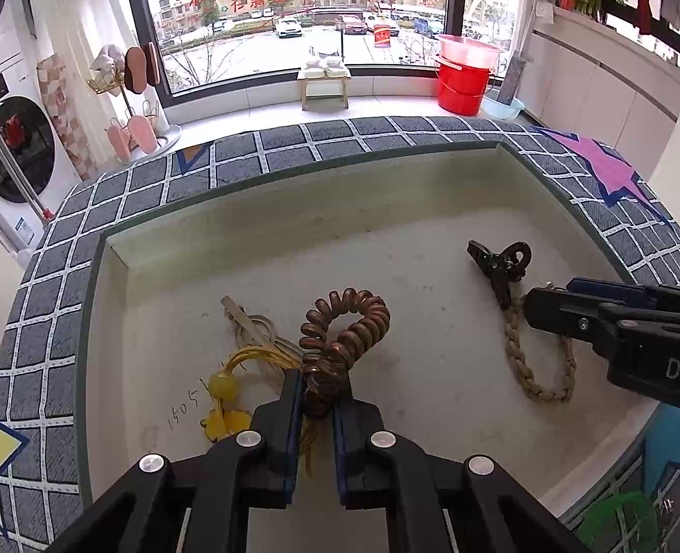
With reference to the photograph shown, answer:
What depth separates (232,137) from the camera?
0.26 metres

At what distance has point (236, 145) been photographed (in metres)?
0.26

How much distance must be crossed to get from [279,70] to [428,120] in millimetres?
1663

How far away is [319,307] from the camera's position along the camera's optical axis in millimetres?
136

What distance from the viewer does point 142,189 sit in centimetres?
22.9

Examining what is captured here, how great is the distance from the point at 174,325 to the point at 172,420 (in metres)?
0.05

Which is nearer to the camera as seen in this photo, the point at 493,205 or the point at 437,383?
the point at 437,383

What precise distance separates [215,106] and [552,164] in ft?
5.92

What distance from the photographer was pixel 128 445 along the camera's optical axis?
0.11 metres

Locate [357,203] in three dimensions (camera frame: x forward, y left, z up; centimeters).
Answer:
(19.2, -1.1, 4.5)

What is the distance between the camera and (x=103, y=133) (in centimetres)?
119.6

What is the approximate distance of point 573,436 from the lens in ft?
0.36

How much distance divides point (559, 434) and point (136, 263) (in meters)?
0.25

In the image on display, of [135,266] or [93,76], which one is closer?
[135,266]

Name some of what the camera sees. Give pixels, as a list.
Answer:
- coil hair tie (344,328)

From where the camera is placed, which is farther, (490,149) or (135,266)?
(490,149)

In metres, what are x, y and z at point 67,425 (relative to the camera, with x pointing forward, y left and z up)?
(0.109, 0.148, -0.079)

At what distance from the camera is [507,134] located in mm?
290
